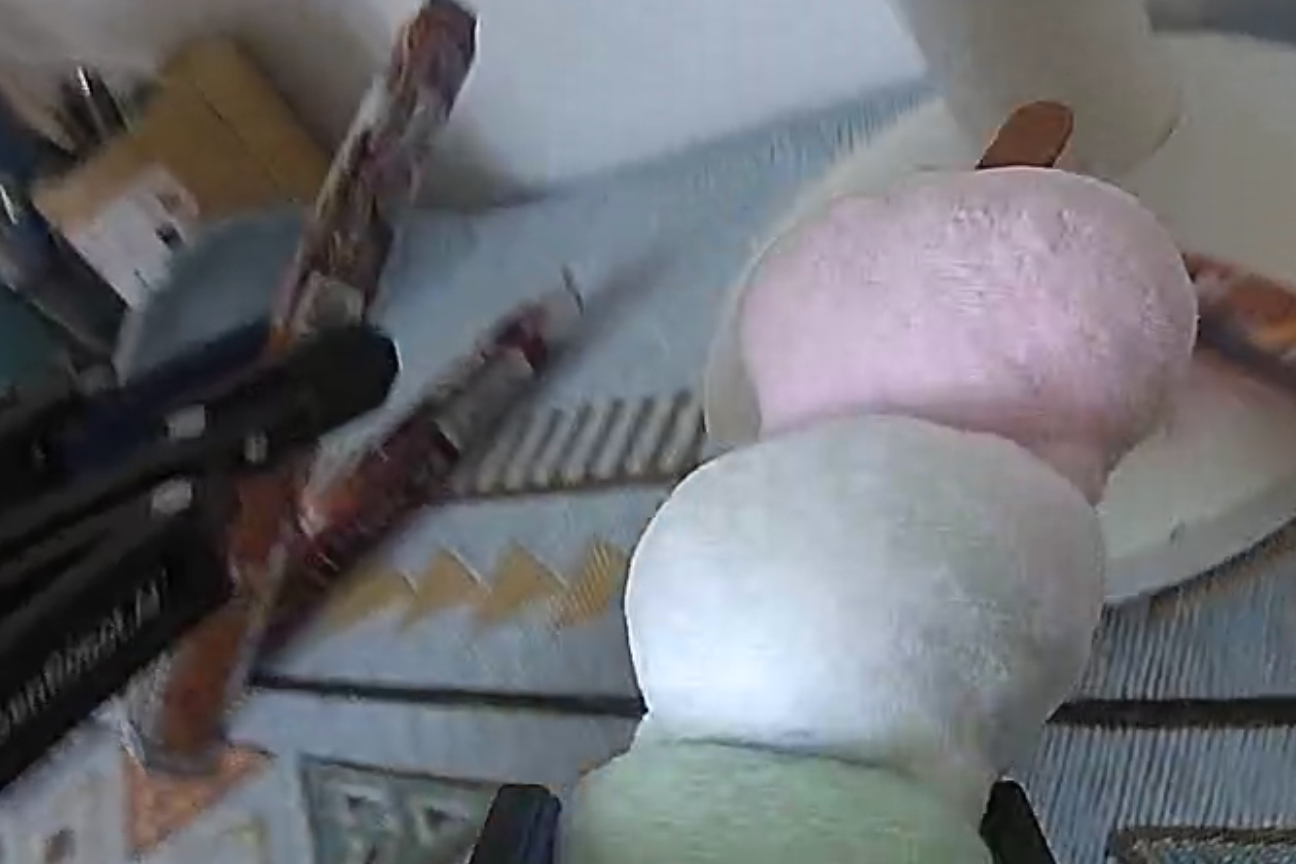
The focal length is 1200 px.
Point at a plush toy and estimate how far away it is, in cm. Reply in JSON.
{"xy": [868, 604], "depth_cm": 11.2}
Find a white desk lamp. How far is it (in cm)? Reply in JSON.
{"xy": [1246, 146], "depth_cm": 23.3}
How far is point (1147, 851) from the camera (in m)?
0.170
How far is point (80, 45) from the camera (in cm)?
43.7
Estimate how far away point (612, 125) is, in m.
0.410
